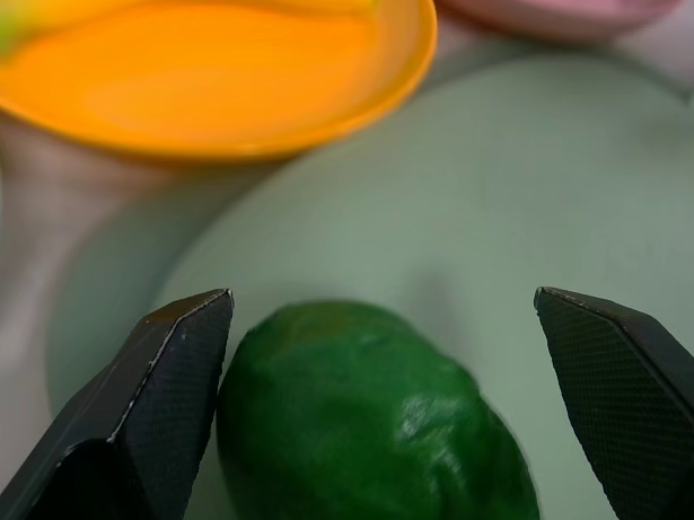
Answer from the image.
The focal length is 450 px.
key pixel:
can't see any key
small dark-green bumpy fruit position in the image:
(368, 433)
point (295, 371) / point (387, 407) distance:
0.017 m
